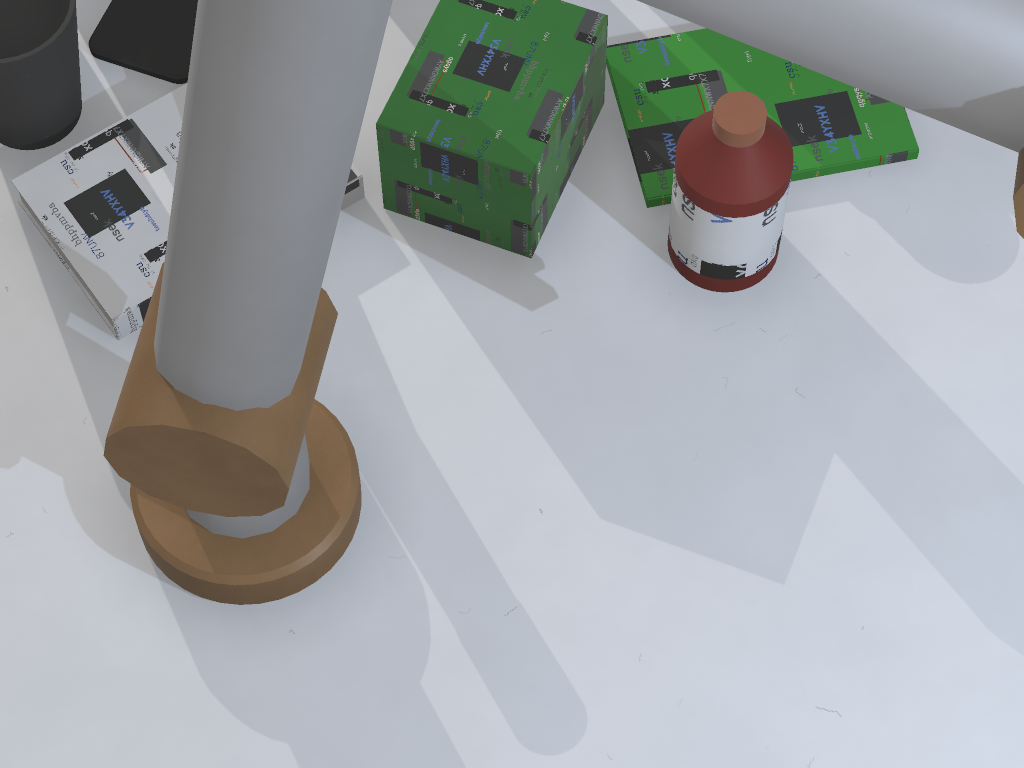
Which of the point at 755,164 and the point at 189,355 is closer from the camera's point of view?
the point at 189,355

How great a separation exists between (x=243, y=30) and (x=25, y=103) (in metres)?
0.57

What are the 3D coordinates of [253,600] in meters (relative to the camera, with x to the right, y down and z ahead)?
(-0.146, 0.122, 1.388)

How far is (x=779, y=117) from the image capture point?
154.5 centimetres

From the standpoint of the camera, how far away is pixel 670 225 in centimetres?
148.3

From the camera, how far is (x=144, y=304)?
146.8cm

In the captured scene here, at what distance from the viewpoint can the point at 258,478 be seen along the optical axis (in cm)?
126.6

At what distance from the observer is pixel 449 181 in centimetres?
146.7

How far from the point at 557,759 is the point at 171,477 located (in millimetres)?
265

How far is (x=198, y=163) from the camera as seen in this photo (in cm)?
106.2

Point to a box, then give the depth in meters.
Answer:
(493,117), 1.446 meters

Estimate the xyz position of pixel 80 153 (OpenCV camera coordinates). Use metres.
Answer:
(-0.266, -0.142, 1.518)

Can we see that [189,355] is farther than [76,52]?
No

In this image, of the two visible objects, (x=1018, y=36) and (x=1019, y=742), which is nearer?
(x=1018, y=36)

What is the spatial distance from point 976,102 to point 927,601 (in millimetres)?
564

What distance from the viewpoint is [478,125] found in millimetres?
1443

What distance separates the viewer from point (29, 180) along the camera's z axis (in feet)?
4.95

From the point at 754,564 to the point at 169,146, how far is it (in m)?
0.44
